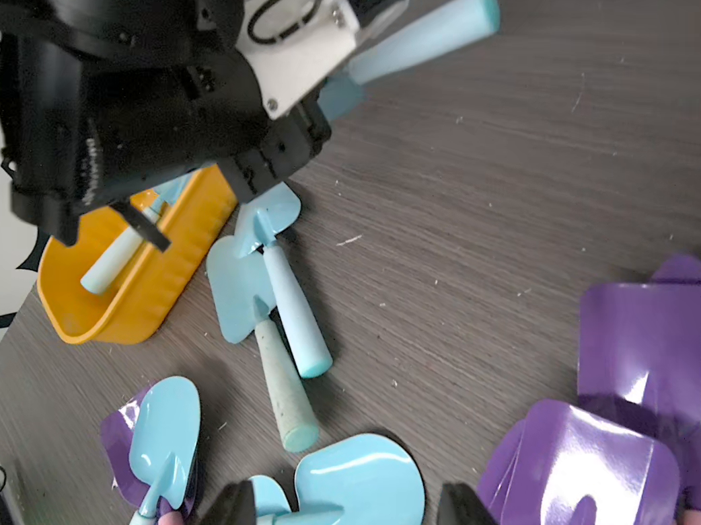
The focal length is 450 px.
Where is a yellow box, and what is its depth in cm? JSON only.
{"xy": [119, 317], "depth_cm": 39.7}
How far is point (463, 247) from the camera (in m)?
0.31
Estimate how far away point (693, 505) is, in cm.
20.2
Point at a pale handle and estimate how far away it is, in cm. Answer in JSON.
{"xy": [307, 345], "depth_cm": 32.2}
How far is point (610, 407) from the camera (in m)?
0.23
